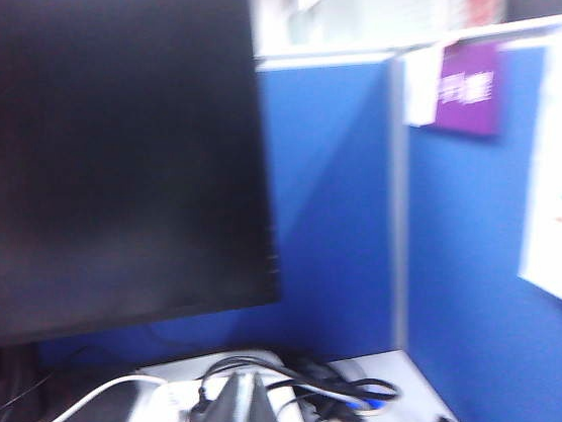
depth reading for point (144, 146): 16.8 inches
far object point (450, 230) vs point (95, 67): Point (450, 230)
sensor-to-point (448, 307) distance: 21.9 inches
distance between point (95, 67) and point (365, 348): 20.7 inches
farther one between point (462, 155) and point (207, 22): Point (462, 155)
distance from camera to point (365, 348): 27.3 inches
